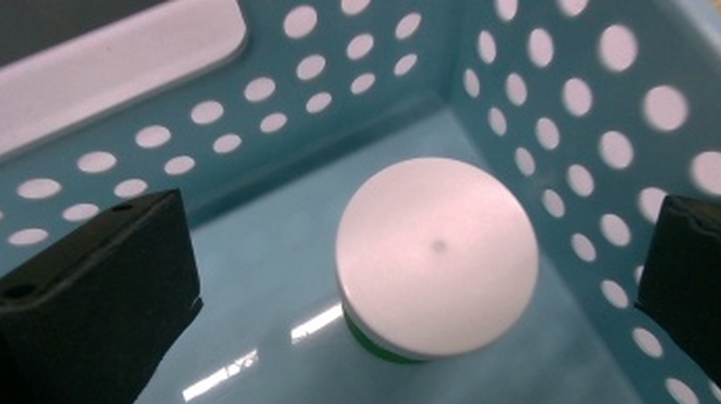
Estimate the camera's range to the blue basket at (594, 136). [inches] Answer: approximately 4.1 inches
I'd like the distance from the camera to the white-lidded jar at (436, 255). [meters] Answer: approximately 0.088 meters
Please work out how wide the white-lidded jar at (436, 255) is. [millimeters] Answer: approximately 39 millimeters
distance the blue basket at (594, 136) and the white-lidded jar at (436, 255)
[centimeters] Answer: approximately 4.9 centimeters
